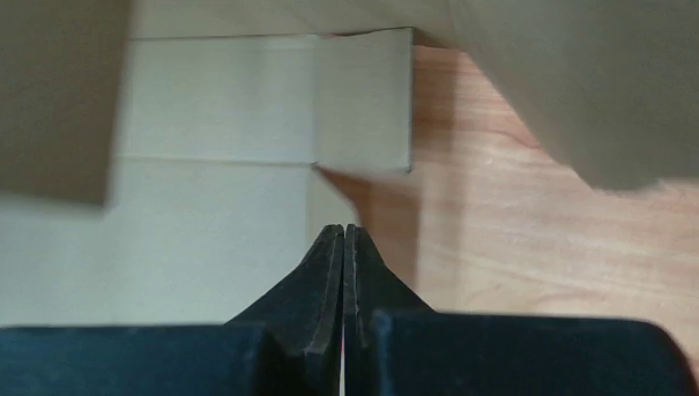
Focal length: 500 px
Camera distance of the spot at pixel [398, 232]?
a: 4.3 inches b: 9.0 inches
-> b: 9.0 inches
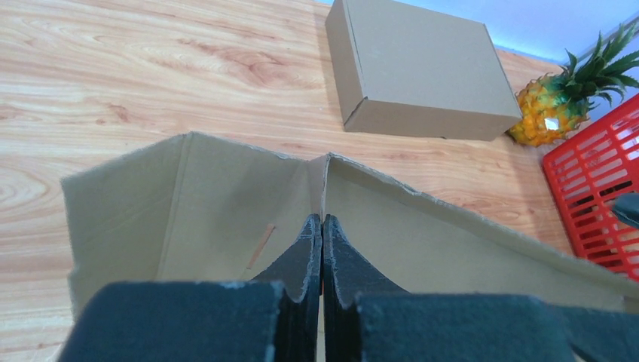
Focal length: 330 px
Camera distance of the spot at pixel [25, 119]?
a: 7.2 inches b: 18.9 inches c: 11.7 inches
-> c: 11.7 inches
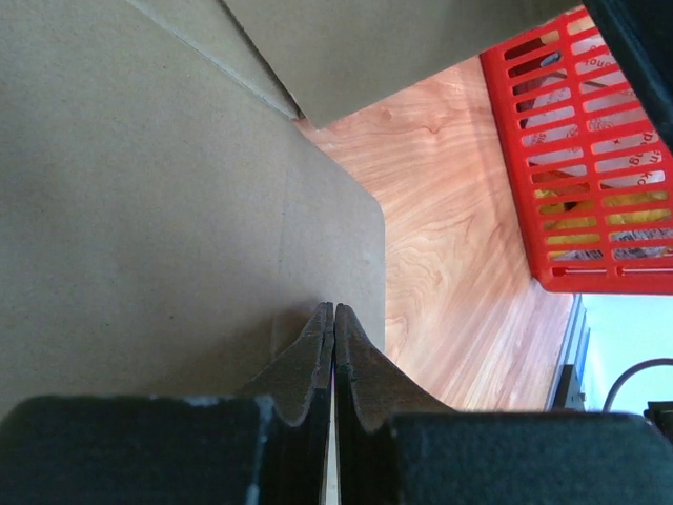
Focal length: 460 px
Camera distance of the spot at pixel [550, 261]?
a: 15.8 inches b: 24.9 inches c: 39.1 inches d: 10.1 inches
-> a: 15.8 inches
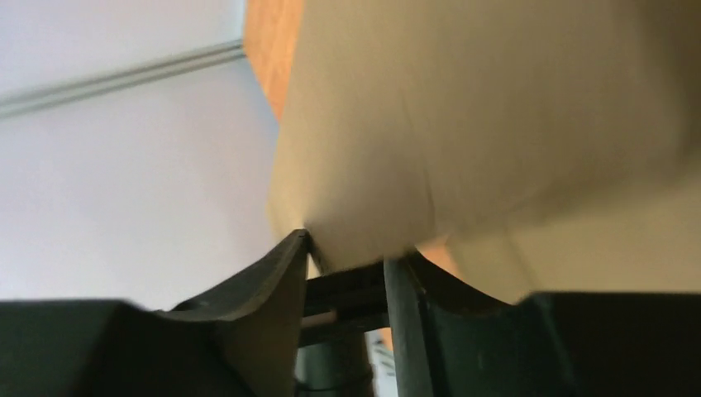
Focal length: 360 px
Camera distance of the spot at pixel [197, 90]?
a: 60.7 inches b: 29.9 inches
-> b: 29.9 inches
